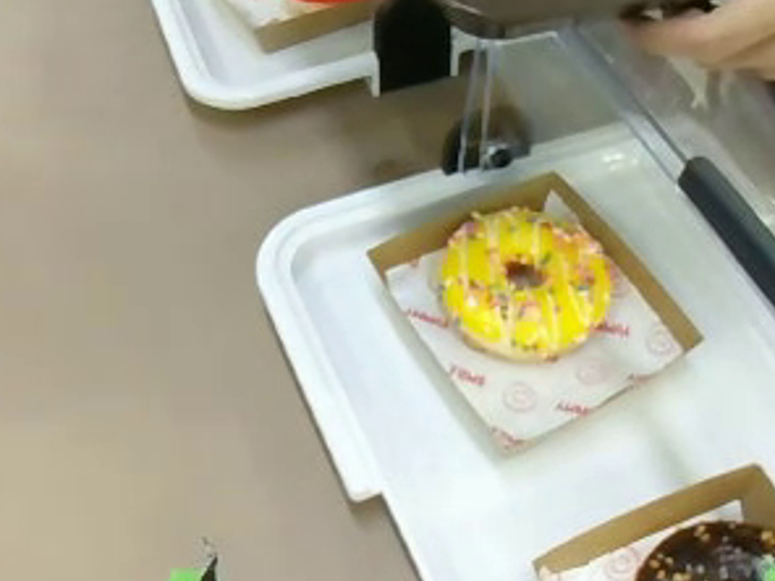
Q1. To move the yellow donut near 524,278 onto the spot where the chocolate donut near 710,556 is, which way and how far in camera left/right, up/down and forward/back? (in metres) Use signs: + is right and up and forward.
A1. +0.08, -0.13, -0.09

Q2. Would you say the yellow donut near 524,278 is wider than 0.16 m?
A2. no

